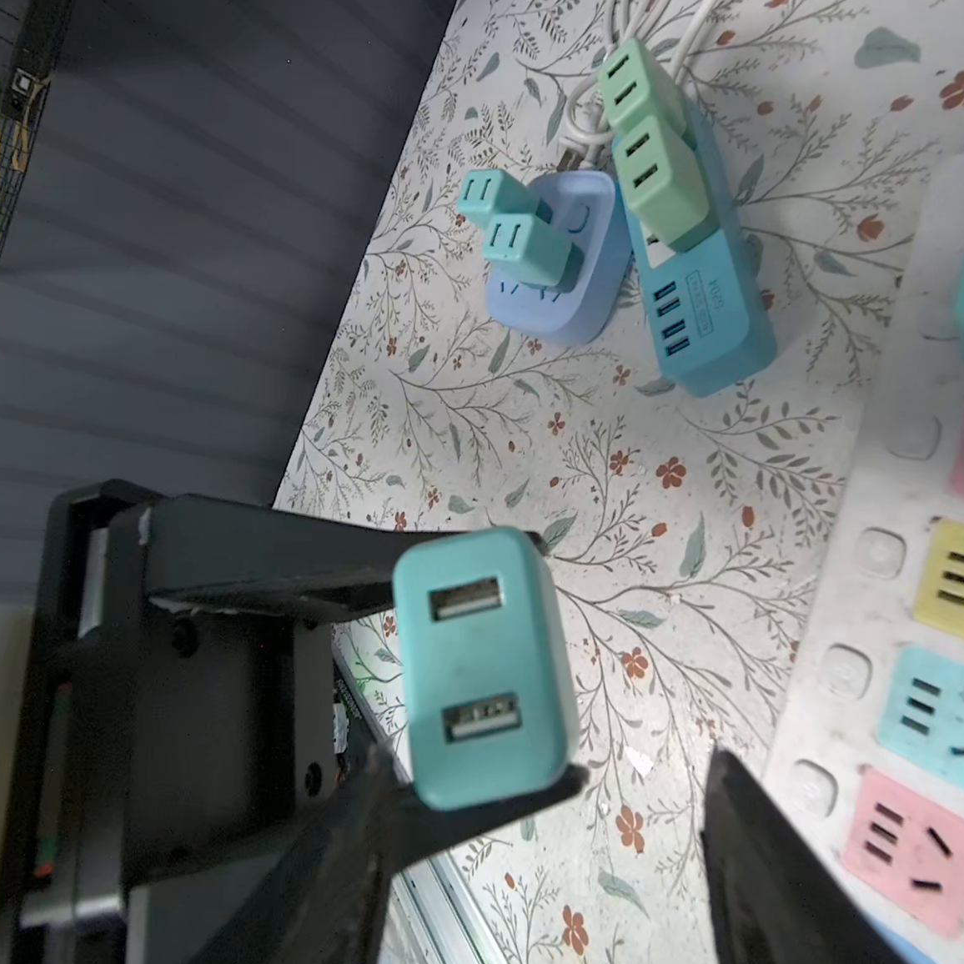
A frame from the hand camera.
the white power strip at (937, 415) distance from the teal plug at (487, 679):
0.190 m
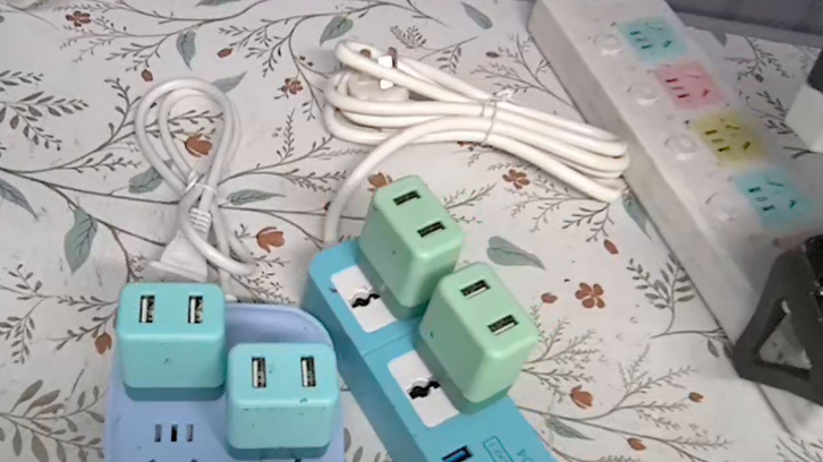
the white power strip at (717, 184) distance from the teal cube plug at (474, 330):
0.218 m
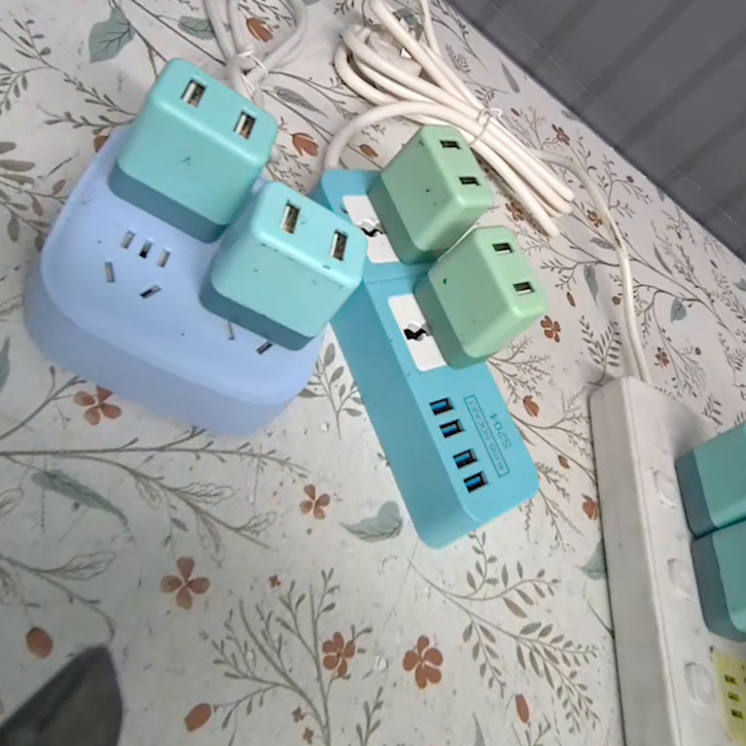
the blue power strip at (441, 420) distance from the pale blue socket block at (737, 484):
0.153 m
